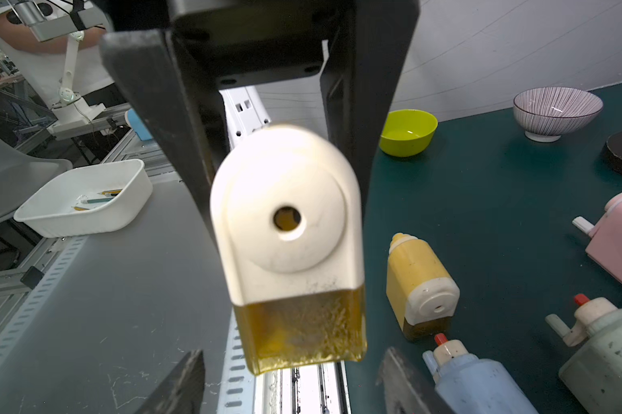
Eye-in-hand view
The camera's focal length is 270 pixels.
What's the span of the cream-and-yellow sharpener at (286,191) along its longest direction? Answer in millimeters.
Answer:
76 mm
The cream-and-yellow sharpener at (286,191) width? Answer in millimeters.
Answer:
43 mm
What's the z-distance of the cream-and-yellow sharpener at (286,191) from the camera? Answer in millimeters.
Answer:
72 mm
